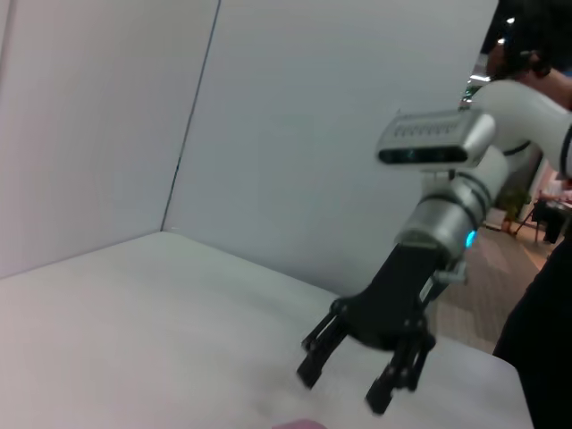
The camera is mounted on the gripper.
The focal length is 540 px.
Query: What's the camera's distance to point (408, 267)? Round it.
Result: 44 centimetres
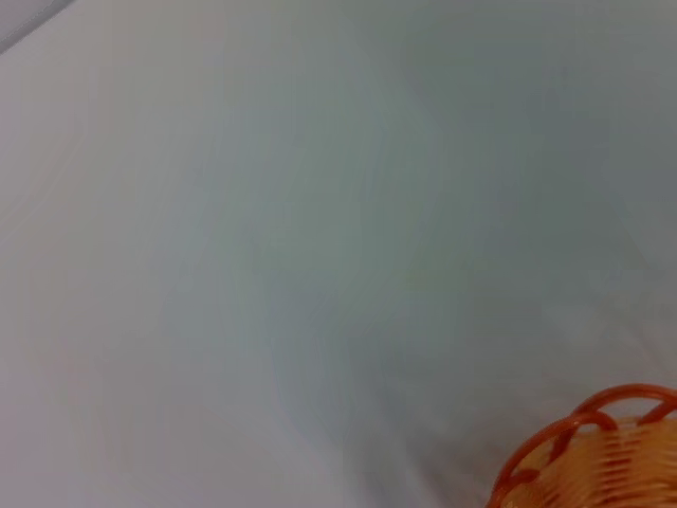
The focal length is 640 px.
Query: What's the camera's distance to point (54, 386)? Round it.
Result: 23 centimetres
